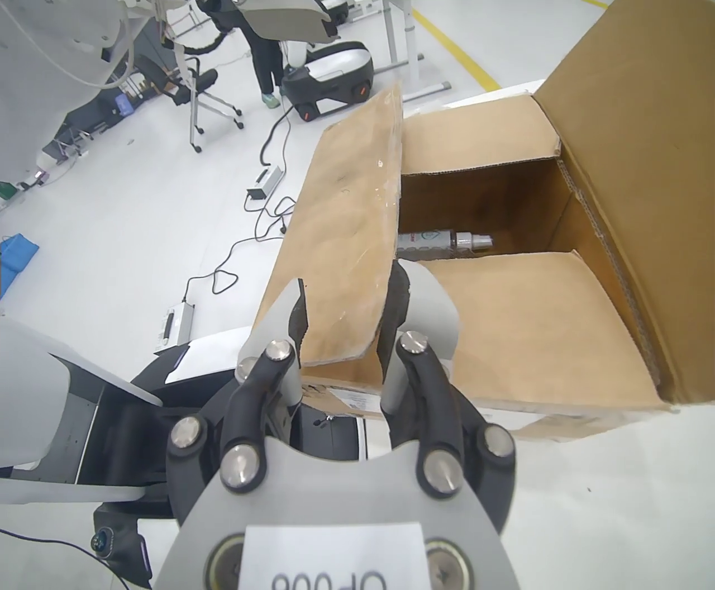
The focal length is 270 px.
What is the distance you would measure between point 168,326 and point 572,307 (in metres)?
1.430

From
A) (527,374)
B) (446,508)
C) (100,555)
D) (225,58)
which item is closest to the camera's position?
(446,508)

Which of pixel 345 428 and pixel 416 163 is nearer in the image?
pixel 416 163

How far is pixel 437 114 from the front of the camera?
0.280 m

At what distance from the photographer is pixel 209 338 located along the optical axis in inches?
30.86

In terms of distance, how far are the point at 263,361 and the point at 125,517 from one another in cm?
82.8

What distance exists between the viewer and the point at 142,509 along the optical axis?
1.848 ft

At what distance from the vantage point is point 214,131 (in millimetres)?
2445

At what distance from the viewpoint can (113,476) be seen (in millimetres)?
503

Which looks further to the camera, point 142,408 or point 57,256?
point 57,256

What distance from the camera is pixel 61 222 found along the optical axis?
2330mm

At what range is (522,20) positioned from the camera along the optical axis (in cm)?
211.2

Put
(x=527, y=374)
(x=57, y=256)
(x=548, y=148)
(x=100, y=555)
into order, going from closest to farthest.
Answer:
(x=527, y=374), (x=548, y=148), (x=100, y=555), (x=57, y=256)

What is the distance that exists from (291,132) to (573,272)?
2267 millimetres

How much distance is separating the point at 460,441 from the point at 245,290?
1306 millimetres

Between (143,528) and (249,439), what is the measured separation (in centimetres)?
80.0

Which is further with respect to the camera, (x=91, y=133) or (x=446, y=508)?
(x=91, y=133)

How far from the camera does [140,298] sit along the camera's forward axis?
1480 mm

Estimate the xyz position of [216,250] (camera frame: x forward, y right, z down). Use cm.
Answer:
(150.3, -73.2, -20.0)

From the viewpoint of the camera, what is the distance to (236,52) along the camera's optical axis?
3461mm

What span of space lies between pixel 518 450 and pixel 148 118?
4.630 m

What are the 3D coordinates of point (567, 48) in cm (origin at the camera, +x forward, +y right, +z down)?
(169.7, 161.2, -172.2)

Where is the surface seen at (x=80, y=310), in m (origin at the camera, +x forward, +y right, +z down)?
(1.582, -1.637, 0.148)
